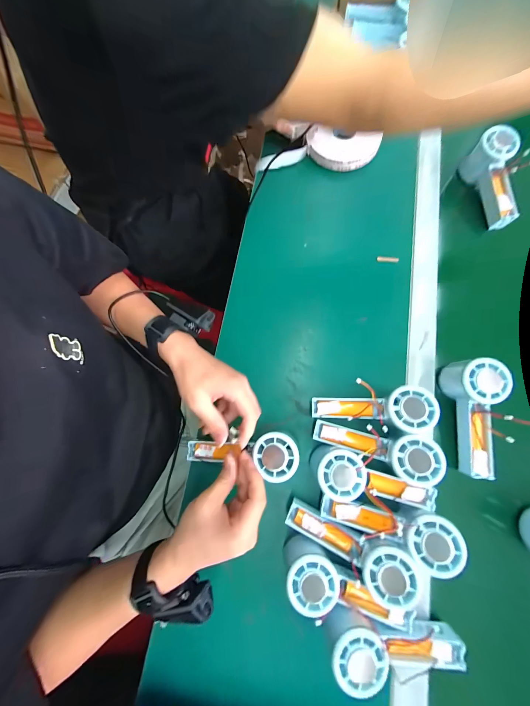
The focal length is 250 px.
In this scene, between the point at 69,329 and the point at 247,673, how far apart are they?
1.563 feet

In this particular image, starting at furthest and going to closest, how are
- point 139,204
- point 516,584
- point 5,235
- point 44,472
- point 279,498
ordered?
point 516,584 > point 139,204 > point 279,498 > point 44,472 > point 5,235

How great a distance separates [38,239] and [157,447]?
30.2 centimetres

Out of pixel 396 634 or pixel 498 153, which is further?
pixel 498 153

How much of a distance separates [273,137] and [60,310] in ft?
1.59

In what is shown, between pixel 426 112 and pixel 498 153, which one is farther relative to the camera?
pixel 498 153

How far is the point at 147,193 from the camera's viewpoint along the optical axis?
45.7 centimetres

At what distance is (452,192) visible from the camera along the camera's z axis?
19.07 inches

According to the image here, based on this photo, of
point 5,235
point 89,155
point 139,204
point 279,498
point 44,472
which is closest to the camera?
point 5,235

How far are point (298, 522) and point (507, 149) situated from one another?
0.65 m

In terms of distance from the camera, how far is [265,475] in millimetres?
302

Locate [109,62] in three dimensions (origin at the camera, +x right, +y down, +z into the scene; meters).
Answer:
(-0.168, -0.312, 0.266)

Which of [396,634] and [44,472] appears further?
[396,634]

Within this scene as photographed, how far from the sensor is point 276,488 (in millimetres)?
353

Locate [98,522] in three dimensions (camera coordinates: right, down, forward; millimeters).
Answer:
(-189, 192, 280)

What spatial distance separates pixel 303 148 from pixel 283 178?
0.06 metres

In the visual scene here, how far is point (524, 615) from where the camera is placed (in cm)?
84.2

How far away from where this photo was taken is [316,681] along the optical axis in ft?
1.02

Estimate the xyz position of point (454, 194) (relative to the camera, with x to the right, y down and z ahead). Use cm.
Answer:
(37.2, -31.1, 48.4)

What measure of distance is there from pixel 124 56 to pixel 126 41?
0.070ft

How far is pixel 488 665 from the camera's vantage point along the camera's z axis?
2.457 ft

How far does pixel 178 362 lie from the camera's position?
0.994 feet

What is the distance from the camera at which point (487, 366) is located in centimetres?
31.4
